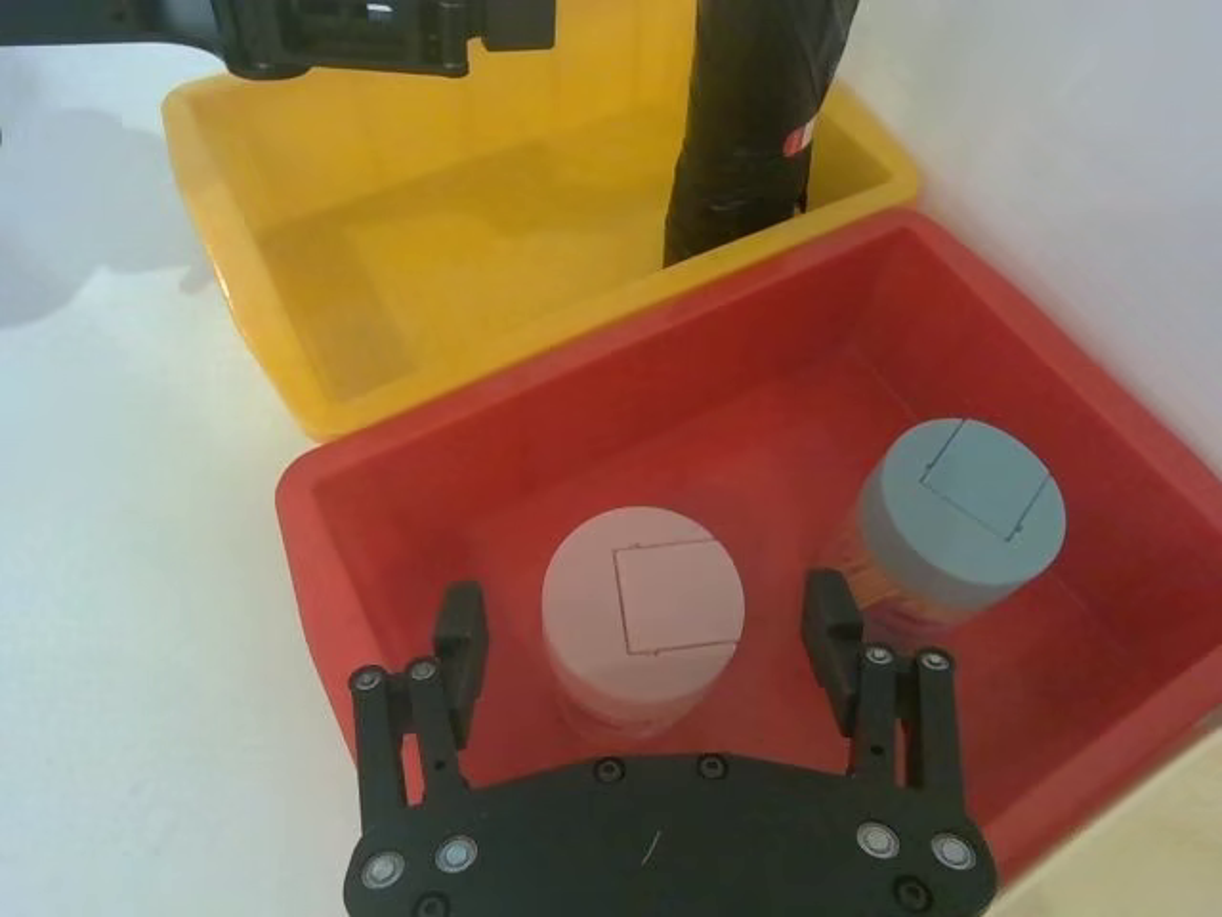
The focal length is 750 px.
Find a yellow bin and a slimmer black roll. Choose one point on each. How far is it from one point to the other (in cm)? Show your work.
Yellow bin: pixel (413, 234), depth ≈ 34.2 cm
Slimmer black roll: pixel (766, 62), depth ≈ 22.1 cm
Gap in the image plane ≈ 13.8 cm
Depth gap = 34.2 - 22.1 = 12.1 cm
Distance = sqrt(gap in the image plane^2 + depth gap^2) = sqrt(13.8^2 + 12.1^2) = 18.4 cm
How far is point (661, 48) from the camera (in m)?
0.350
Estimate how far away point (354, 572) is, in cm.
20.0
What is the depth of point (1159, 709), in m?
0.182
